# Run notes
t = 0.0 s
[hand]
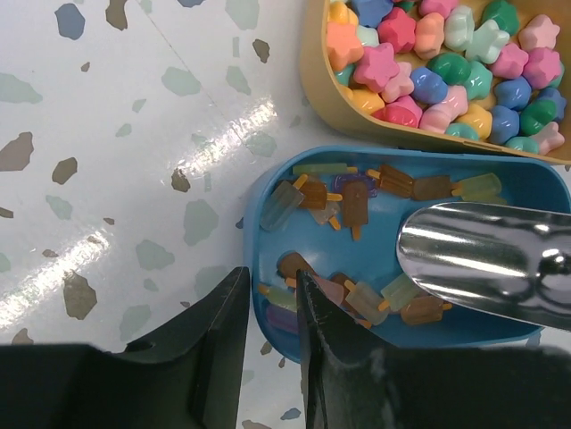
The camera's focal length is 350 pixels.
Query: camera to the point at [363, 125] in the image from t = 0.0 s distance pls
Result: 0.167 m
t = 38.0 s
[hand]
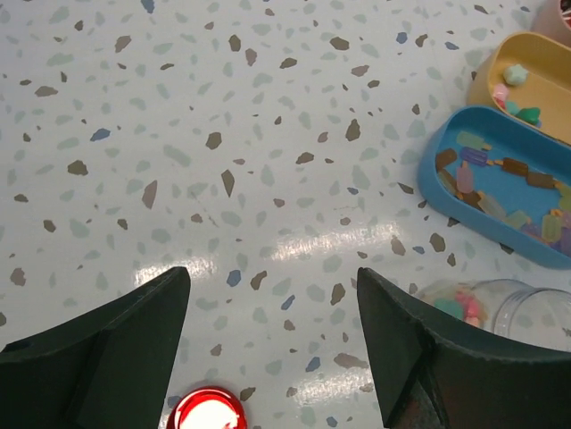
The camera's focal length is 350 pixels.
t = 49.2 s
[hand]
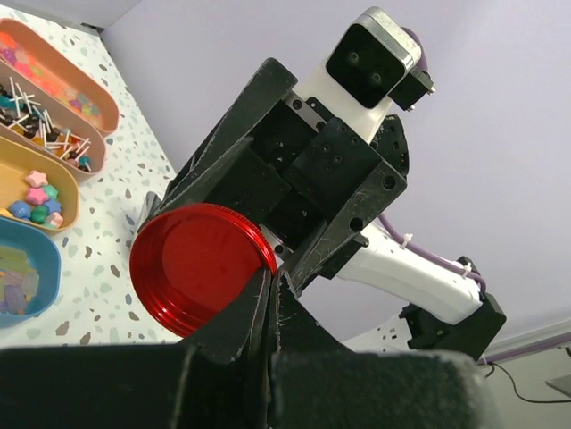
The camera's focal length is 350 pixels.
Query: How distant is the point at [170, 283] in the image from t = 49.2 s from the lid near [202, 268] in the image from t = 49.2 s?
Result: 0.020 m
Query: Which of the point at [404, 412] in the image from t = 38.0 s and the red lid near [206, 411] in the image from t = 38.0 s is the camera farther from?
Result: the red lid near [206, 411] in the image from t = 38.0 s
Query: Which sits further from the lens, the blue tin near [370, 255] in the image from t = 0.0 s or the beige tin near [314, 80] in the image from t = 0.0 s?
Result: the blue tin
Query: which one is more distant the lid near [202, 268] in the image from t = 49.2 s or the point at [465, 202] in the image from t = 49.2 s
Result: the point at [465, 202] in the image from t = 49.2 s
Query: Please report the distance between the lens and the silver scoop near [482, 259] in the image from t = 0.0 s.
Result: 0.187 m
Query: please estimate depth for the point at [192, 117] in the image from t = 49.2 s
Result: 0.784 m
